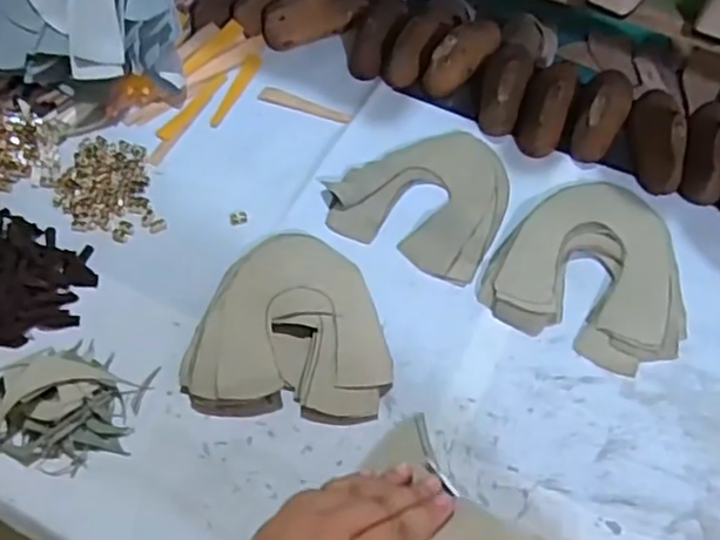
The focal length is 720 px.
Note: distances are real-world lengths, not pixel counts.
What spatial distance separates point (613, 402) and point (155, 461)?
0.394 meters

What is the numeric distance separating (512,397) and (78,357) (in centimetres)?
38.3

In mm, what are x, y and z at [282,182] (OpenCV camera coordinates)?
(-83, -93, 761)

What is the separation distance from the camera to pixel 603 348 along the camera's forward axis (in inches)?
25.84

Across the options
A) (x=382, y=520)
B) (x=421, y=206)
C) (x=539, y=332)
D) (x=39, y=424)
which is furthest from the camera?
(x=421, y=206)

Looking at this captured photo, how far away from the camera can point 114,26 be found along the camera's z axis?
0.765m

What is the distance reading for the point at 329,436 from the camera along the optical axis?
60.3cm

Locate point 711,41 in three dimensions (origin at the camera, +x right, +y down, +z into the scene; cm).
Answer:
(34.8, -22.7, 73.6)

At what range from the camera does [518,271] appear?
688mm

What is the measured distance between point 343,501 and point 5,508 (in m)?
0.310

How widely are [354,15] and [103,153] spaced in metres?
0.345

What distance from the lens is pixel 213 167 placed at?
2.534 feet

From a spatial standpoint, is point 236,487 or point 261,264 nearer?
point 236,487

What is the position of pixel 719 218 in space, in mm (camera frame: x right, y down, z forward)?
(355, -51, 735)

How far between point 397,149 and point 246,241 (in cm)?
19.9

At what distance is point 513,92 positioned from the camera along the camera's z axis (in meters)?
0.770

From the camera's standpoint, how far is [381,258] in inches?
27.59

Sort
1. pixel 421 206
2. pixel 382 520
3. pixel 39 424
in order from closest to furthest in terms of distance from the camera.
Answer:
pixel 382 520, pixel 39 424, pixel 421 206

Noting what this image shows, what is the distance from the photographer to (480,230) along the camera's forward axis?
0.721 m

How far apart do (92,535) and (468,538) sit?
31.0cm

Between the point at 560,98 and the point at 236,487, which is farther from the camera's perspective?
the point at 560,98

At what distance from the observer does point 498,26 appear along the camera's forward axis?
2.936 feet
